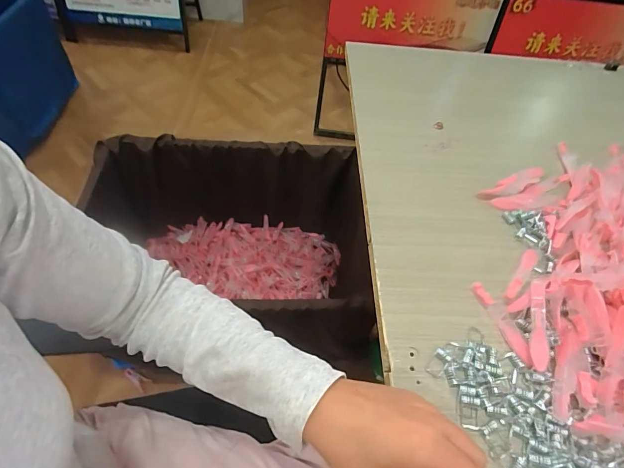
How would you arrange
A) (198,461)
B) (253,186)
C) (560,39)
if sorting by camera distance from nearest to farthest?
(198,461) → (253,186) → (560,39)

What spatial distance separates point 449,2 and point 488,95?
884mm

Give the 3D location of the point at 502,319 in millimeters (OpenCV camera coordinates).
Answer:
(168, 76, 324)

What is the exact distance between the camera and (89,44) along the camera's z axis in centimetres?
168.3

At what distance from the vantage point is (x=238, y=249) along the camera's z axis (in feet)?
3.622

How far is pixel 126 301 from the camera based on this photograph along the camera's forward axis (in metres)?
0.279

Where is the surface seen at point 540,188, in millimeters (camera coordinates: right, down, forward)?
(266, -53, 427)

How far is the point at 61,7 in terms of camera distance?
1.669 metres

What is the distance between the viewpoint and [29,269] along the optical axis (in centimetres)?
20.9

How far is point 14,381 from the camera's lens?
0.189 m

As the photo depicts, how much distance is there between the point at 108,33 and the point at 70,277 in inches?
74.70

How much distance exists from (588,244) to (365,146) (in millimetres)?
254

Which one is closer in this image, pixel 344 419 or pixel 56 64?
pixel 344 419

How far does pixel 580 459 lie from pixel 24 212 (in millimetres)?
394

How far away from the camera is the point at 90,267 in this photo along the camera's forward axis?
0.802ft

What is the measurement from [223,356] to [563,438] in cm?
25.8

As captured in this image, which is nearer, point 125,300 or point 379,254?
point 125,300

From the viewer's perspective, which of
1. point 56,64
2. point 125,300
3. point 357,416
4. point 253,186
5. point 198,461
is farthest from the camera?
point 56,64

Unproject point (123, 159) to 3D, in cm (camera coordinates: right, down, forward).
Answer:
(-46.8, -18.6, 91.1)

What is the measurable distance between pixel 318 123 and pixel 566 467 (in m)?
1.428

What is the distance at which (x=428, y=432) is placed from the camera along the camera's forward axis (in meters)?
0.212

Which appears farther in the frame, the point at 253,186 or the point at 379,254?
the point at 253,186

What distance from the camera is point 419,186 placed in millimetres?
417
